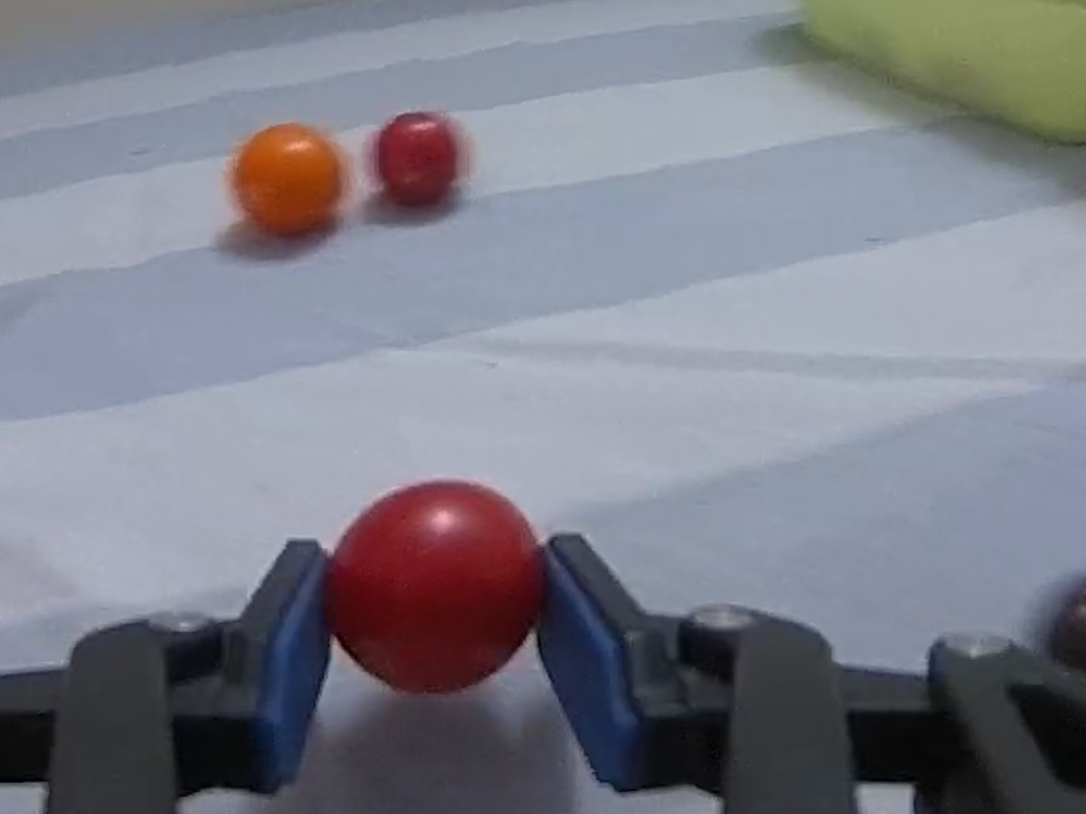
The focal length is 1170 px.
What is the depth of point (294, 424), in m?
0.23
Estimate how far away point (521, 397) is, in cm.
22.8
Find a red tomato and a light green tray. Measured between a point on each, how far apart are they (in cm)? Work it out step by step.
Red tomato: at (434, 579), depth: about 13.3 cm
Light green tray: at (1047, 53), depth: about 28.7 cm
Gap in the image plane: about 19.6 cm
Depth gap = 28.7 - 13.3 = 15.4 cm
Total distance = sqrt(gap in the image plane^2 + depth gap^2) = sqrt(19.6^2 + 15.4^2) = 24.9 cm
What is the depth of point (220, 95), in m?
0.40
